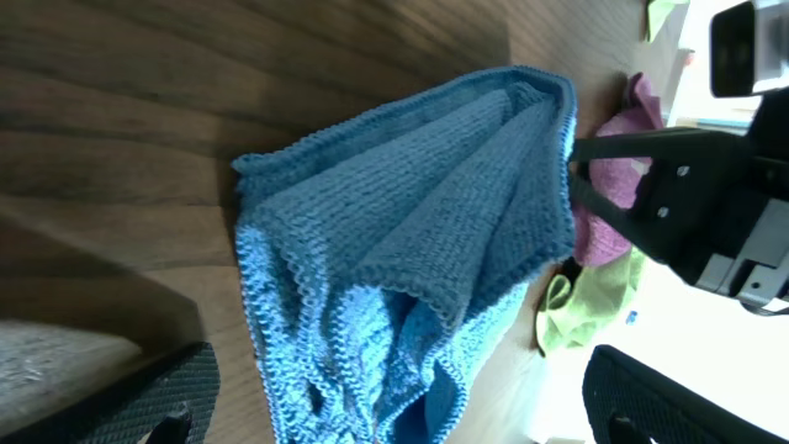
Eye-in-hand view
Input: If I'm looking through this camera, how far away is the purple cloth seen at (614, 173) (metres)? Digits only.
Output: 0.344
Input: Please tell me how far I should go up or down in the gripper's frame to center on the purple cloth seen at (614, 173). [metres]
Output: down: 0.041
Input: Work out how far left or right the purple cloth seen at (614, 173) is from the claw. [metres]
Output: right: 0.187
